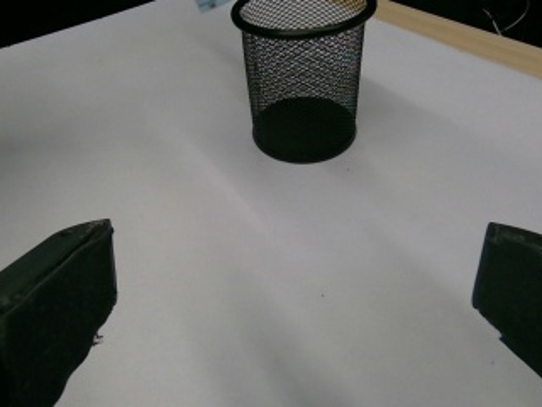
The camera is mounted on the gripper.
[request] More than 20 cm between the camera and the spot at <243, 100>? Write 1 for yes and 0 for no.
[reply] 1
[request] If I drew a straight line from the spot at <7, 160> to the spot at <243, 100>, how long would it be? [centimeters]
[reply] They're about 21.5 cm apart.
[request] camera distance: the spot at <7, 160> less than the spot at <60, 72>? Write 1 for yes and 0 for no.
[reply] 1
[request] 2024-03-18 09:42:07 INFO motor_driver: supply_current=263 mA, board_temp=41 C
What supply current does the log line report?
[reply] The log line reports a supply current of 263 mA.
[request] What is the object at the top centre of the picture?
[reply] A black mesh pen holder
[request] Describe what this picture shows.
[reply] A black wire-mesh holder stands on a white surface, with two dark gripper fingers reaching in from the left and right edges.
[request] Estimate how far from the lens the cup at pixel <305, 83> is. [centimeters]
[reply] I'd say 23.3 cm.
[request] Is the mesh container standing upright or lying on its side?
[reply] Standing upright
